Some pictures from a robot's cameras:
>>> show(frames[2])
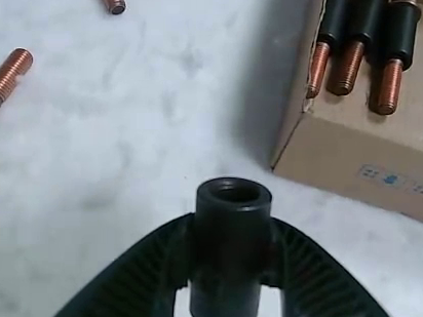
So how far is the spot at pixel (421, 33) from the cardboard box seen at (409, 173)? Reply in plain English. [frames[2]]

Measured in 3D, the distance from the spot at pixel (421, 33) to the cardboard box seen at (409, 173) is 122 millimetres.

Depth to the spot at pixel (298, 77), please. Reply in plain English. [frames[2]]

The spot at pixel (298, 77) appears at a camera distance of 217 millimetres.

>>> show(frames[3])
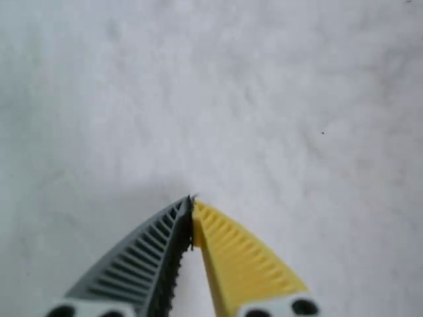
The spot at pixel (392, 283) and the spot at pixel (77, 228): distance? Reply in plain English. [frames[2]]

Taking depth into account, the spot at pixel (392, 283) and the spot at pixel (77, 228) are 134 millimetres apart.

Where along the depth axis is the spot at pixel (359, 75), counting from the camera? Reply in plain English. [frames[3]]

The spot at pixel (359, 75) has a depth from the camera of 147 millimetres.

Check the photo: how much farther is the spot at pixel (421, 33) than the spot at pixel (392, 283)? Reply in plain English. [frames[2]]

Measured from the camera, the spot at pixel (421, 33) sits behind the spot at pixel (392, 283) by 67 millimetres.

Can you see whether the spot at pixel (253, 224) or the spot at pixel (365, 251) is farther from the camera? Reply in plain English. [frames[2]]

Of the spot at pixel (253, 224) and the spot at pixel (365, 251), the one farther from the camera is the spot at pixel (365, 251).

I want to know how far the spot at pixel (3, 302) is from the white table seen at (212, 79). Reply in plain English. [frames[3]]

The estimated distance from the white table seen at (212, 79) to the spot at pixel (3, 302) is 148 millimetres.

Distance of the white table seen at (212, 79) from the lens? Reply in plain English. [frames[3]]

The depth of the white table seen at (212, 79) is 152 millimetres.

